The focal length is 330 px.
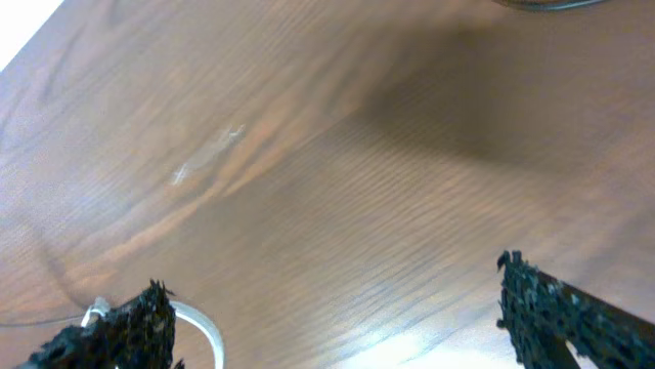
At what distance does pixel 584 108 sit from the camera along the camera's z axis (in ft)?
0.619

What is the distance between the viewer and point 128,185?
0.326 metres

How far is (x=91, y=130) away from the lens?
0.356 metres

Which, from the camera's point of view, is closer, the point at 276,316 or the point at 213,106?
the point at 276,316

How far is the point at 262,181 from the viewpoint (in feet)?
0.874

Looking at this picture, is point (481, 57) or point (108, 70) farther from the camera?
point (108, 70)

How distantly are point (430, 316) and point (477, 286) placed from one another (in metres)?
0.035

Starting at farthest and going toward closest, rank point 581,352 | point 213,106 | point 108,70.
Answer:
point 108,70
point 213,106
point 581,352

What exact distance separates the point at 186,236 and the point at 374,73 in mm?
207

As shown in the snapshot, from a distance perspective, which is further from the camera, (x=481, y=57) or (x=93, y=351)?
(x=481, y=57)

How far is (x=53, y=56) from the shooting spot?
0.398 meters

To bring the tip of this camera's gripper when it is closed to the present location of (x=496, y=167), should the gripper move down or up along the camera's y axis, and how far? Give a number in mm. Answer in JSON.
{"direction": "up", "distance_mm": 44}

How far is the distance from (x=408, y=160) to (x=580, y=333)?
16.6 centimetres

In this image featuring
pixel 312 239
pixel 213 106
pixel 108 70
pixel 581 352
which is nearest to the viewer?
pixel 581 352

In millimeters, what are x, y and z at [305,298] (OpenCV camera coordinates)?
(-14, 84, 242)

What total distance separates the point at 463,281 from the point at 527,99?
4.62 inches

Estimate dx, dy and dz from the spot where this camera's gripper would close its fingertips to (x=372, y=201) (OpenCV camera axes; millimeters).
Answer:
(33, -22, 136)

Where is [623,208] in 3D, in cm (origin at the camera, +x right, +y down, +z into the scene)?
(16.2, 1.4, 17.8)

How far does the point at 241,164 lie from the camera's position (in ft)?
0.906

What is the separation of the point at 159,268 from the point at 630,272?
0.337m

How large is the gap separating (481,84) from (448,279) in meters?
0.125

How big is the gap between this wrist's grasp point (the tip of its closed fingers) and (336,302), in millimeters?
147

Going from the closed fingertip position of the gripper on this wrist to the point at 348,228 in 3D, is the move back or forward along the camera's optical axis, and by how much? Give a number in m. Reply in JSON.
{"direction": "forward", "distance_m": 0.140}

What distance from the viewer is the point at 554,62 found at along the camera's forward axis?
197mm

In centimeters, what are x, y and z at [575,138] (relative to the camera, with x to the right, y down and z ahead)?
(14.4, -2.5, 18.9)

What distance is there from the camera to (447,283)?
0.207 meters

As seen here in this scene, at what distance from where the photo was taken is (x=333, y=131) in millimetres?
247
